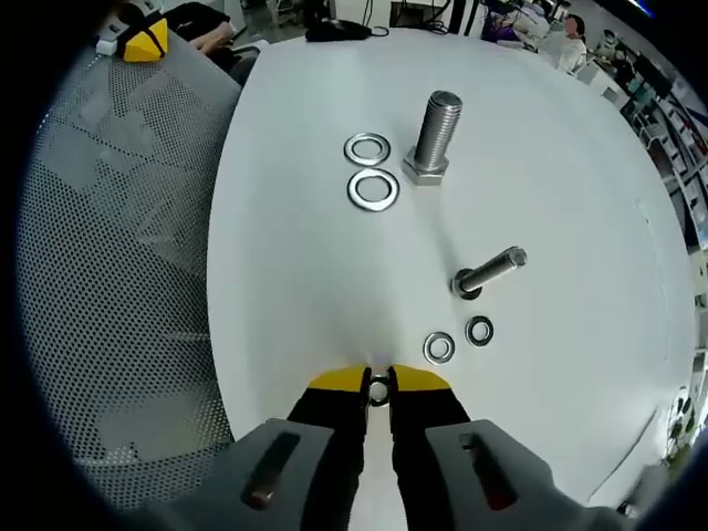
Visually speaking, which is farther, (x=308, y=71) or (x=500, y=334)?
(x=308, y=71)

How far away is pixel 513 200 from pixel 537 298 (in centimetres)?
7.9

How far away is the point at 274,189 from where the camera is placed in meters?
0.157

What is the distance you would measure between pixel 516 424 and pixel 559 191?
210mm

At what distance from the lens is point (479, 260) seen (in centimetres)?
14.4

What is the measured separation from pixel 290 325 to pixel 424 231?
0.103m

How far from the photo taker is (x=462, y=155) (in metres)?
0.169

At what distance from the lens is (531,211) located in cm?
15.6

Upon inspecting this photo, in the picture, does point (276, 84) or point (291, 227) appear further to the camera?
point (276, 84)

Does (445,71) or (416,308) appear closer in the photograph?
(416,308)

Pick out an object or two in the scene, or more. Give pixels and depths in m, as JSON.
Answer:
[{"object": "large stud", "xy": [434, 135], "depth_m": 0.115}, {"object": "table", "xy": [289, 278], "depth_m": 0.139}, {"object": "small dark washer", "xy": [378, 387], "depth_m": 0.121}, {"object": "small stud", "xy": [487, 273], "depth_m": 0.098}]

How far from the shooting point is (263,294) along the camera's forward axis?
0.447 ft

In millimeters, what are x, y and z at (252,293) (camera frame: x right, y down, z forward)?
(-73, 18, 136)

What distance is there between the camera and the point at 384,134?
0.174 m

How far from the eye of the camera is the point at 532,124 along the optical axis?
19.3 cm

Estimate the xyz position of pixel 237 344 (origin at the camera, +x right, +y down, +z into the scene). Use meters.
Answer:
(-0.083, 0.050, 0.127)

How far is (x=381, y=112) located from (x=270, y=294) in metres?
0.182

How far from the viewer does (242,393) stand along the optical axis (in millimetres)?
118
